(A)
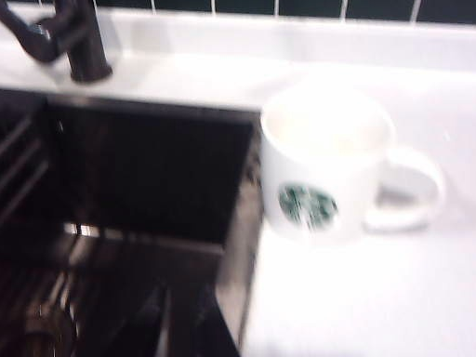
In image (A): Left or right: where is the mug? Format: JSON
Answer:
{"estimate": "right"}
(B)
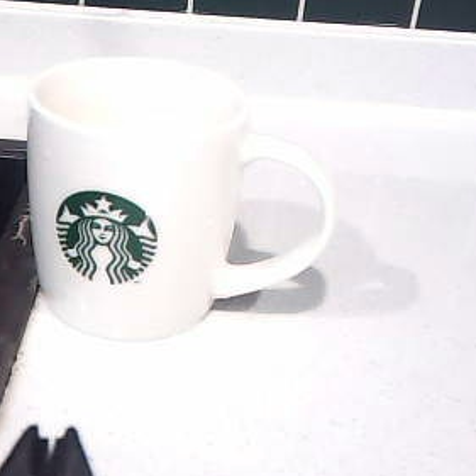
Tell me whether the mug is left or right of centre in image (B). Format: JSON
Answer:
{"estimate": "left"}
